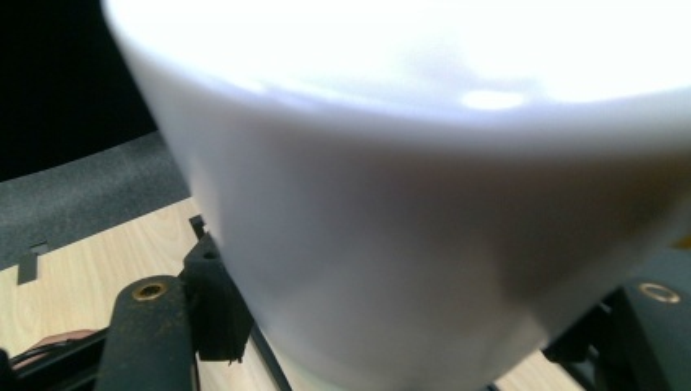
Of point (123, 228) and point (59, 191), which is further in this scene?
point (59, 191)

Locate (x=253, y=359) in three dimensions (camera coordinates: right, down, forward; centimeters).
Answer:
(-10.5, 18.8, 40.8)

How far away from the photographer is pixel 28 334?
0.41 m

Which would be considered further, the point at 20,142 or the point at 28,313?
the point at 20,142

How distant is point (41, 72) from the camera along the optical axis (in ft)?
3.31

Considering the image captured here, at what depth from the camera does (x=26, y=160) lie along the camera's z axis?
45.10 inches

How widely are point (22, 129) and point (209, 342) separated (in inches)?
55.35

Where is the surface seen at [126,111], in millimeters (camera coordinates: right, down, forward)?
(-763, -298, 1230)

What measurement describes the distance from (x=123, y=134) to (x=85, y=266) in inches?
38.47

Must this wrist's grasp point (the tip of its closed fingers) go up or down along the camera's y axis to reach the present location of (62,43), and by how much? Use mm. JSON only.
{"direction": "up", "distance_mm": 441}

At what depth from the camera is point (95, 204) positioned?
121.9 cm

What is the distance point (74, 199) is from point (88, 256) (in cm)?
95.4

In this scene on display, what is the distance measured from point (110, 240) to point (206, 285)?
52.7 centimetres

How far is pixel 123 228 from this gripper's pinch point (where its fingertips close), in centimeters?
53.0

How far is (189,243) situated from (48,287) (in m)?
0.17

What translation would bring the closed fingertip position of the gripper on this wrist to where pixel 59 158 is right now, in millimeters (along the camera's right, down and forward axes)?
(-988, -138, 1094)

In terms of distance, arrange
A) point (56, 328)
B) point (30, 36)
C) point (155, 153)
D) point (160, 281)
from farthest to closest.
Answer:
point (155, 153), point (30, 36), point (56, 328), point (160, 281)

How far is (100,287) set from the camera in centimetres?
45.7

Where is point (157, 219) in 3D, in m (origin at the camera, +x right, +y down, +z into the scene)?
(-0.284, 0.034, 0.534)

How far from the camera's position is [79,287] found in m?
0.45

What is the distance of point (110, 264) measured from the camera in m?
0.48

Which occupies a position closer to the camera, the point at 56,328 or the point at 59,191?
the point at 56,328

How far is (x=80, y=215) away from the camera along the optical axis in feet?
3.89

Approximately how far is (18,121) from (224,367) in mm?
1152

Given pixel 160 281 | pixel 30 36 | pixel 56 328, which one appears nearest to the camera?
pixel 160 281

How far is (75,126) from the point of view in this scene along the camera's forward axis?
1162 millimetres

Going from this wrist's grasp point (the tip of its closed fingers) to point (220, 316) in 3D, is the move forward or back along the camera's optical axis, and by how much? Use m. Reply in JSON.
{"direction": "back", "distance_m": 0.034}
